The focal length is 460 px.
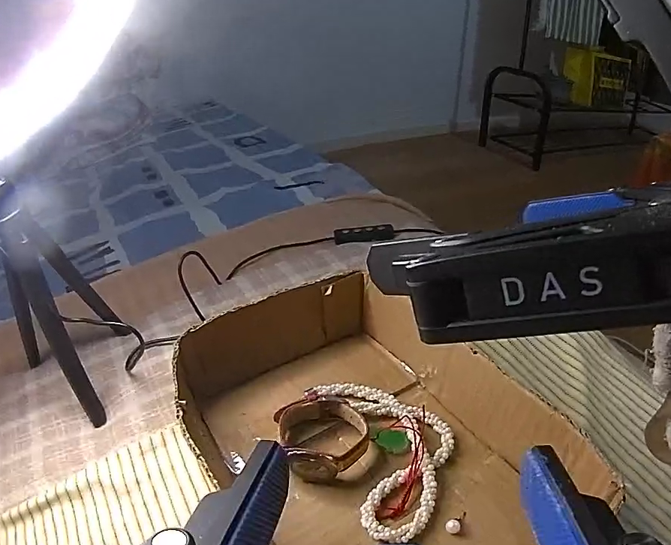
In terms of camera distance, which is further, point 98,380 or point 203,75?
point 203,75

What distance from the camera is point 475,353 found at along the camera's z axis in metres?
0.29

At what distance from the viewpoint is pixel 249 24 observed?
4.831ft

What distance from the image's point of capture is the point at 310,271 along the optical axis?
1.598 ft

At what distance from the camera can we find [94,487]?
267mm

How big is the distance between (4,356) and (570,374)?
552 millimetres

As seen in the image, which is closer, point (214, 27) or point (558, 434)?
point (558, 434)

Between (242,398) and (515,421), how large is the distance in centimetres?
19.6

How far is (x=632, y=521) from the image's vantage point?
0.23 meters

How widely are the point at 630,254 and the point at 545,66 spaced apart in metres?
2.44

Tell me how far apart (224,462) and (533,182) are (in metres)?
1.62

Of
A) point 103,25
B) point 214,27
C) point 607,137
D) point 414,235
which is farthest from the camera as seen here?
point 607,137

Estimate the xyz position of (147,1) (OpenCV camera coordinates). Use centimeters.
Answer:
(-64.0, -89.9, 124.7)

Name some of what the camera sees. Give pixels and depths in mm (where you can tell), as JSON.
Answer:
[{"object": "long white pearl necklace", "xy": [411, 498]}, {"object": "green pendant", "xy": [391, 441], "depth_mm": 293}, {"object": "tripod", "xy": [47, 326], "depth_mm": 312}, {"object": "shallow cardboard box", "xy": [496, 415], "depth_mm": 277}, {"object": "black rack", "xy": [547, 100], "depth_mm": 1566}, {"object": "gold watch", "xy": [323, 441]}]

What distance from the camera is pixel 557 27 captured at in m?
1.57

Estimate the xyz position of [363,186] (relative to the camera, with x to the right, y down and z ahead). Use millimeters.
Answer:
(42, -135, 721)

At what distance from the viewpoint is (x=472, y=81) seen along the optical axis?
6.714 ft

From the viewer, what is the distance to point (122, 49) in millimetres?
877
